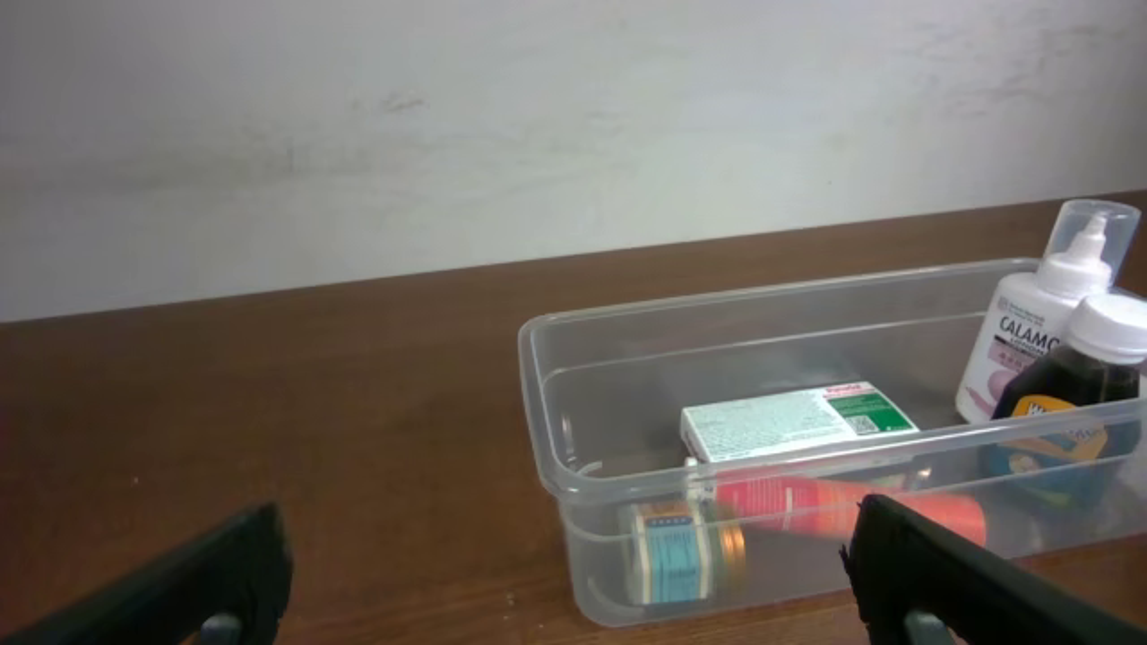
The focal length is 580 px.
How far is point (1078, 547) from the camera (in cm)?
28.8
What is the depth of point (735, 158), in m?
0.61
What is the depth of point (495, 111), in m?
0.55
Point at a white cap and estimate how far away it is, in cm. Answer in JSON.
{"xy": [1108, 316], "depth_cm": 25.4}
